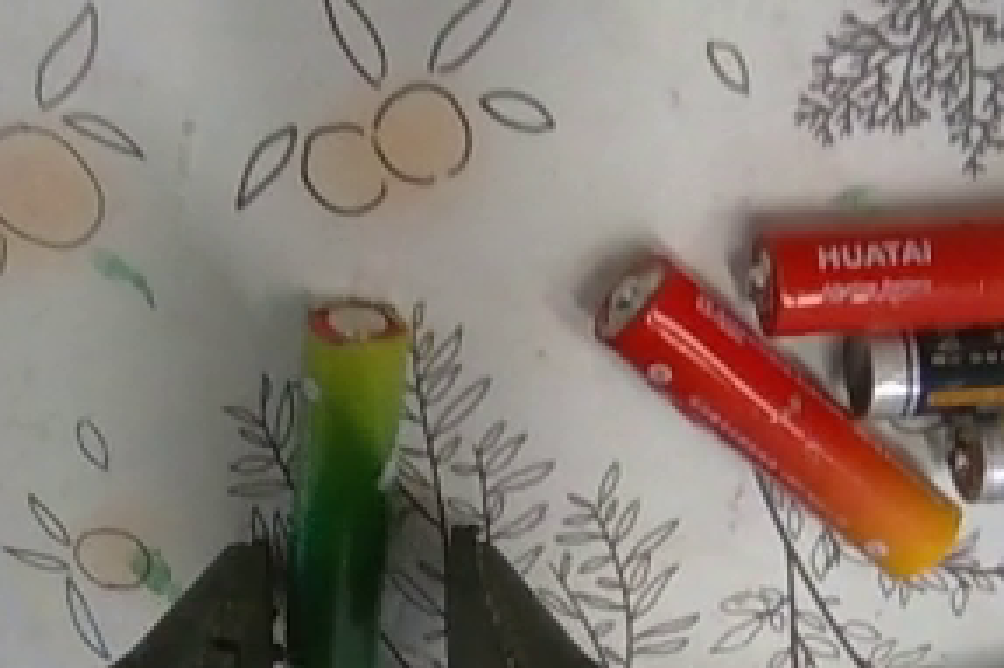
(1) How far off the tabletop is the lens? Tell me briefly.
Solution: The lens's height over the tabletop is 12.4 cm.
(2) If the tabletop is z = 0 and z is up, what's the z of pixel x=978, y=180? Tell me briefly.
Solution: Measured up from the tabletop, pixel x=978, y=180 is at 0.0 cm.
